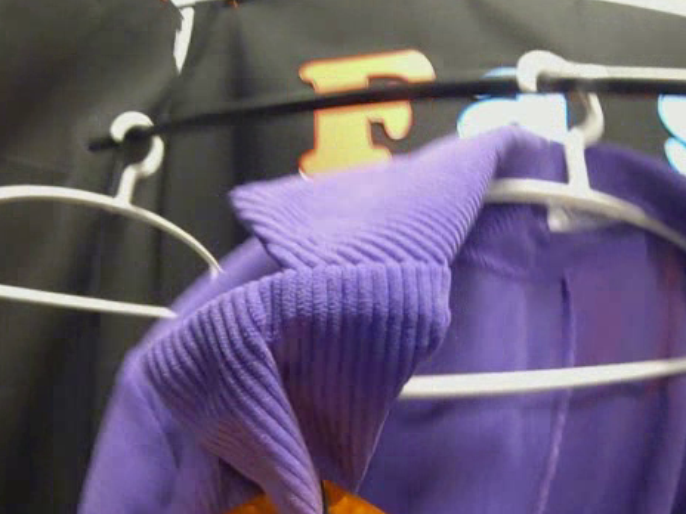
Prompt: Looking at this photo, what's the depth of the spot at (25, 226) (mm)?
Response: 564 mm

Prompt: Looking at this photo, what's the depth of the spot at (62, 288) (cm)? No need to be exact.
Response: 64 cm

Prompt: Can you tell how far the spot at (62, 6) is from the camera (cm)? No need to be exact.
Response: 57 cm

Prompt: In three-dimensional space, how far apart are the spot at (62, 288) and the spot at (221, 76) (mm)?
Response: 636 mm

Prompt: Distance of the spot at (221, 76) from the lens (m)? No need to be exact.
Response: 0.97 m

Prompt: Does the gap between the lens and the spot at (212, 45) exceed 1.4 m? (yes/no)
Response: No

